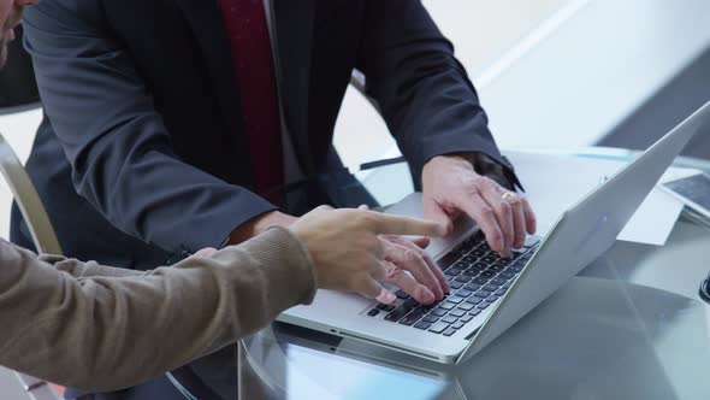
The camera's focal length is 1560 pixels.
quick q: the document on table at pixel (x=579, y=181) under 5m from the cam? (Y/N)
Y
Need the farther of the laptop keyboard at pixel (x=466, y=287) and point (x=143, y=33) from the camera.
Point (x=143, y=33)
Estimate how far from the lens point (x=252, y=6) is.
2.11m
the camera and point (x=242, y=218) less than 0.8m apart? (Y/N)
N
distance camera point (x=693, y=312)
1.70m
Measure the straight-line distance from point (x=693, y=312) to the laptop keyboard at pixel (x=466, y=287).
0.25m
